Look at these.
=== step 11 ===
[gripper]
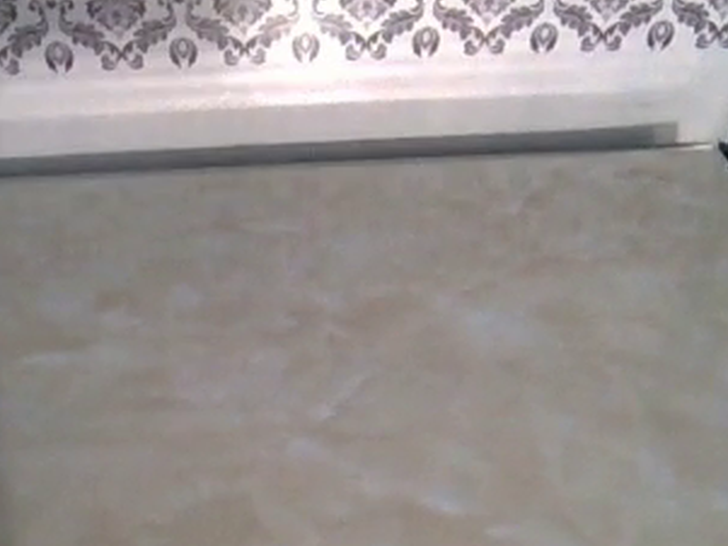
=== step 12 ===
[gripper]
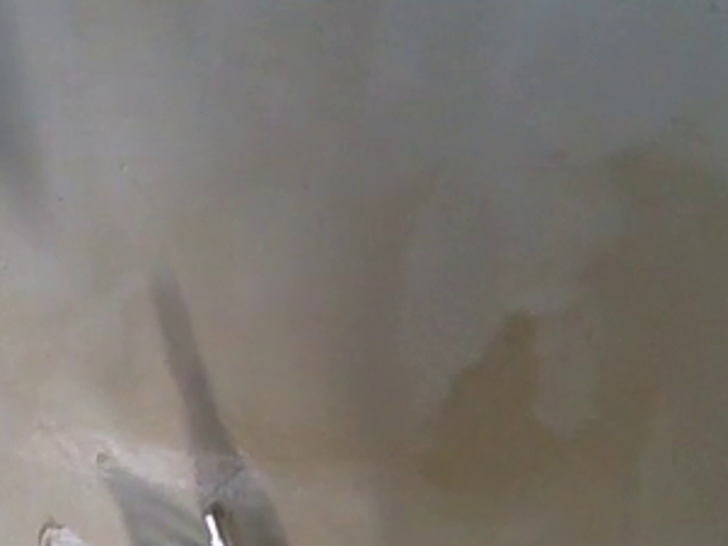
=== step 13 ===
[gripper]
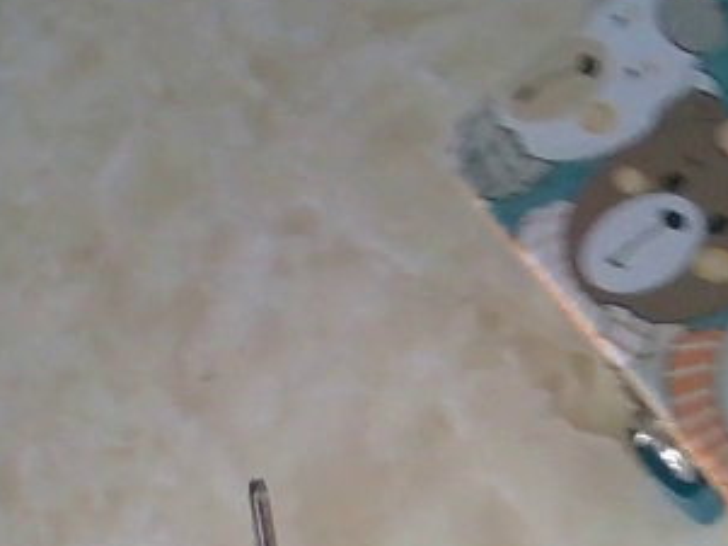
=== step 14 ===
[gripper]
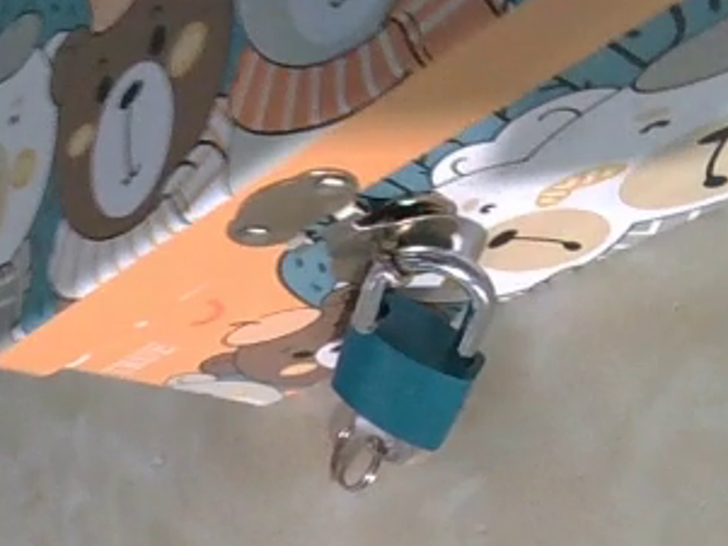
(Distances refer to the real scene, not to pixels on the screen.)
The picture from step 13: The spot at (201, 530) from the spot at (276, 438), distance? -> About 4.2 centimeters
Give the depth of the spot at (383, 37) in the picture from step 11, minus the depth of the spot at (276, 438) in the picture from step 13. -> 15.6 centimeters
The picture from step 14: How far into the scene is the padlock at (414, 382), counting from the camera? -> About 16.4 centimeters
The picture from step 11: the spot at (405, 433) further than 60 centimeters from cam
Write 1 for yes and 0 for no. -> 0
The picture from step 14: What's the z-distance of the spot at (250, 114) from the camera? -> About 13.1 centimeters
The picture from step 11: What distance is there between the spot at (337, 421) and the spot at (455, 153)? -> About 23.2 centimeters
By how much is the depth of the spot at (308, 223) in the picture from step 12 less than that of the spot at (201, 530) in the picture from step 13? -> 23.2 centimeters
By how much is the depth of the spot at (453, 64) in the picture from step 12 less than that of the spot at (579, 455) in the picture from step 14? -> 7.9 centimeters
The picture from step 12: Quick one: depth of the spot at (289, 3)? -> About 9.0 centimeters
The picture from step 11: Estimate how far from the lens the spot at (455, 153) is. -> About 51.8 centimeters
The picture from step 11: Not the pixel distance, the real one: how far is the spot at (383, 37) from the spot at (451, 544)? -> About 28.3 centimeters
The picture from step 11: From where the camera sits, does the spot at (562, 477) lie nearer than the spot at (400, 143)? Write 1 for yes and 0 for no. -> 1
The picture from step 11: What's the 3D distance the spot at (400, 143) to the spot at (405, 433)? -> About 22.7 centimeters
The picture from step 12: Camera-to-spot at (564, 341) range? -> About 9.0 centimeters
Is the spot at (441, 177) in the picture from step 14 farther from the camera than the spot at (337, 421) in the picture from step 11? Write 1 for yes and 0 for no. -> 0
